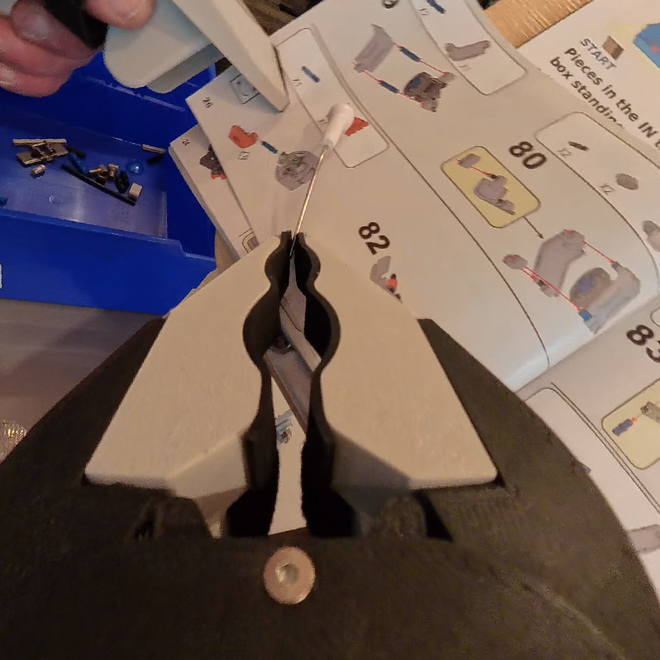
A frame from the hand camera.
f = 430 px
A string stretched from the point at (259, 64) to the point at (300, 88) would measure 2.1 cm.
In this image, the depth of the point at (259, 64) is roughly 15.9 cm.
By my estimate, the point at (6, 34) is 15.9 cm from the camera.
Between the point at (204, 298) and the point at (102, 214), the one lying at greater depth is the point at (102, 214).
Looking through the camera, the point at (402, 352) is about 8.9 cm away.
How much farther the point at (300, 88) is than the point at (239, 549) from the camera: 11.8 cm.
